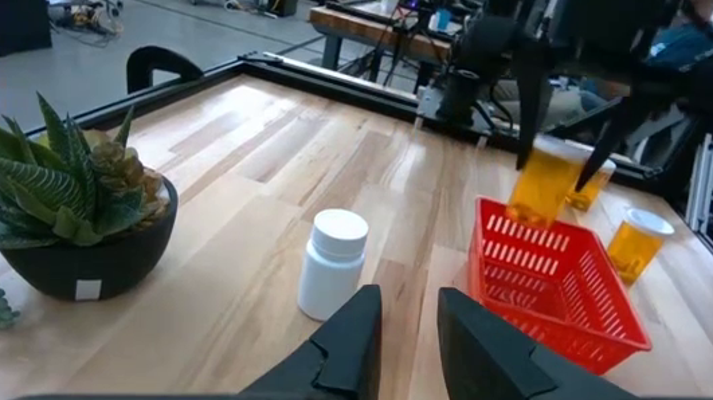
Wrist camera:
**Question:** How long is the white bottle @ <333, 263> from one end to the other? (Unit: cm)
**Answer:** about 8.0 cm

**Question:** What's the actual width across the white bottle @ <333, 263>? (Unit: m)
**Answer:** about 0.038 m

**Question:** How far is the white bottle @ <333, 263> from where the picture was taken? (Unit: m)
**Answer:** about 0.273 m

